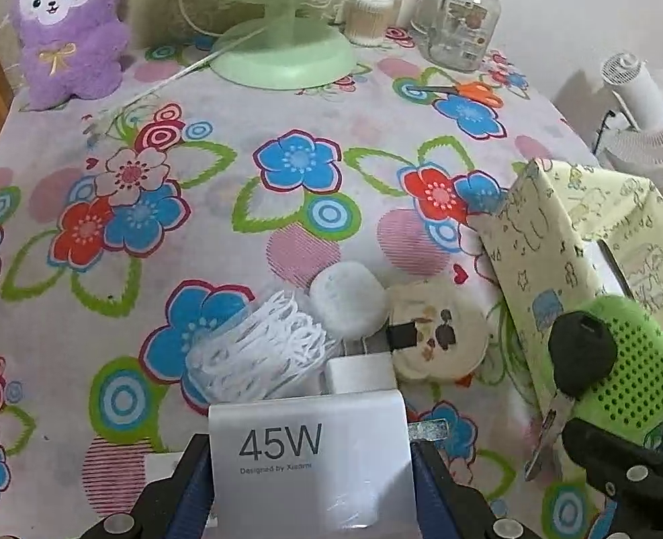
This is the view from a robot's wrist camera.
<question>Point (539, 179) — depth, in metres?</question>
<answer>0.247 metres</answer>
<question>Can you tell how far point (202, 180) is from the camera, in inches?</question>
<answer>13.1 inches</answer>
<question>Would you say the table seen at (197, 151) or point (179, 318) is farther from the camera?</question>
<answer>the table seen at (197, 151)</answer>
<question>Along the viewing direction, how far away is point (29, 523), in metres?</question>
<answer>0.172 metres</answer>
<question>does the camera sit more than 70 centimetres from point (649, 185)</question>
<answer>nope</answer>
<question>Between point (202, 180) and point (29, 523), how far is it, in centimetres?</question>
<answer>29.4 centimetres</answer>
